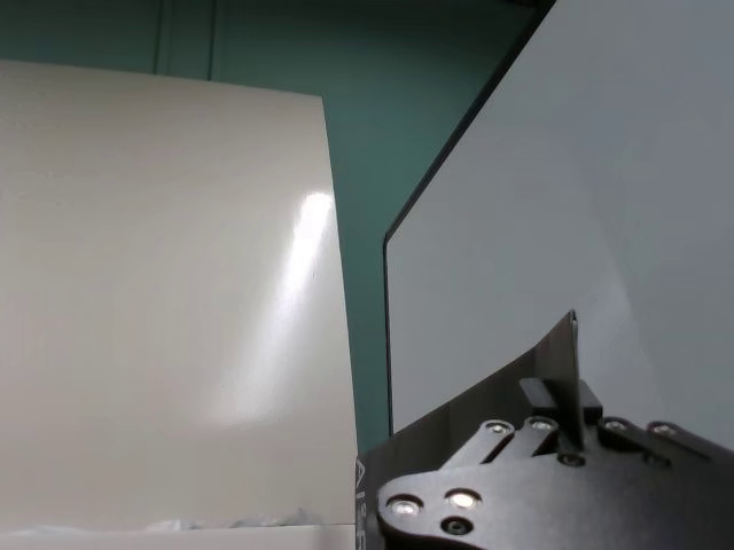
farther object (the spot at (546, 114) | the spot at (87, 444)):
The spot at (87, 444).
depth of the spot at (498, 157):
0.643 m.
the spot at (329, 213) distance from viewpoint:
1.631 m.
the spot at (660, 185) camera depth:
0.426 m.
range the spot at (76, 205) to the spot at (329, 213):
0.541 m.
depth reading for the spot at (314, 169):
1.708 m.
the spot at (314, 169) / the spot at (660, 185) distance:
1.342 m.
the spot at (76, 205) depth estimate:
1.419 m.
